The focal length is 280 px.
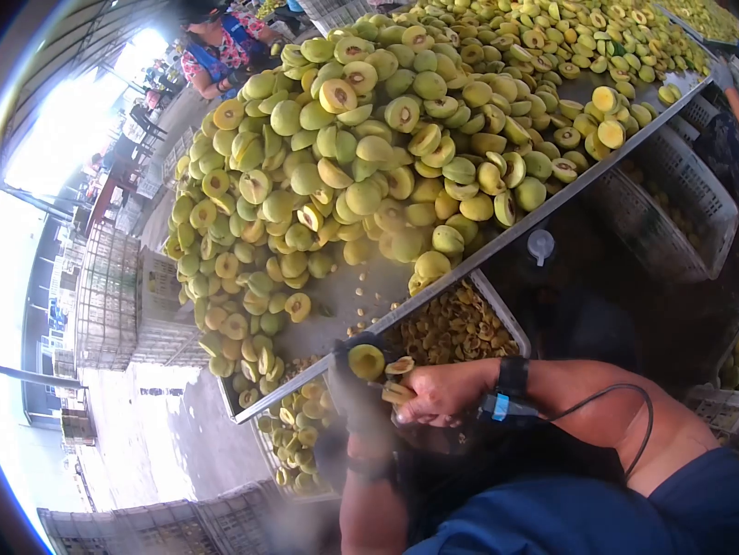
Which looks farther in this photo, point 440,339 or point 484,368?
point 440,339

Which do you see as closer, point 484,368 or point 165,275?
point 484,368

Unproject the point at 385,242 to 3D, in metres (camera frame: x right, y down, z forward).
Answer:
(0.028, -0.063, 0.521)

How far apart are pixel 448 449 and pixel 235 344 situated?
0.657m

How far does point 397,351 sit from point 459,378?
439mm

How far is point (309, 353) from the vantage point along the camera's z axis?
0.573 meters

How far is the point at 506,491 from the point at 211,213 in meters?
0.701

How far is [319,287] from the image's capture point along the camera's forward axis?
2.004 feet

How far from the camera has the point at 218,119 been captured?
417 mm

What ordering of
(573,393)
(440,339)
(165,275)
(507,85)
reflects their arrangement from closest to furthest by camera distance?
(573,393) → (507,85) → (440,339) → (165,275)

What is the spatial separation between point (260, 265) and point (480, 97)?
1.902ft

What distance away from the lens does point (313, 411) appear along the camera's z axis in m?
0.685

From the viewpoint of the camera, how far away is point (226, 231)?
1.842 ft

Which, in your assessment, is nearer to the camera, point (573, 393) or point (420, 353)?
point (573, 393)

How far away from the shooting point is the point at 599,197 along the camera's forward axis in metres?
0.575

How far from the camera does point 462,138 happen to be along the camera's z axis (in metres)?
0.437

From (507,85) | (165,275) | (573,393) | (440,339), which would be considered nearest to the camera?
(573,393)

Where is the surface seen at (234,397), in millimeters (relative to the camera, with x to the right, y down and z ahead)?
(-343, 288, 602)

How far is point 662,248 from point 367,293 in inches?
32.57

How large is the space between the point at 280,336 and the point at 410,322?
0.340 m

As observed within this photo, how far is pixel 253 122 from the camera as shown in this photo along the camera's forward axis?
16.76 inches

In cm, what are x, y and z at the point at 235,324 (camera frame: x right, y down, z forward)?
(-31.1, 10.4, 59.6)

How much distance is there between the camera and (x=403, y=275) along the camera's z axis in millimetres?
520
